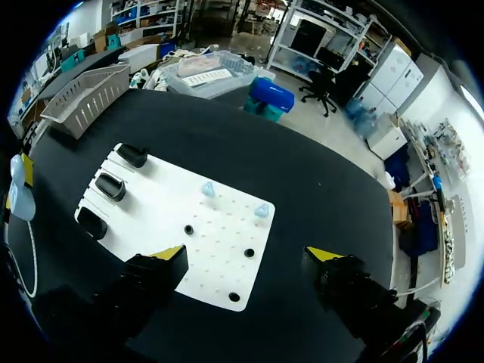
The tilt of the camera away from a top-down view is 31 deg.
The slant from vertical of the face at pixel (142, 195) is 90 deg.
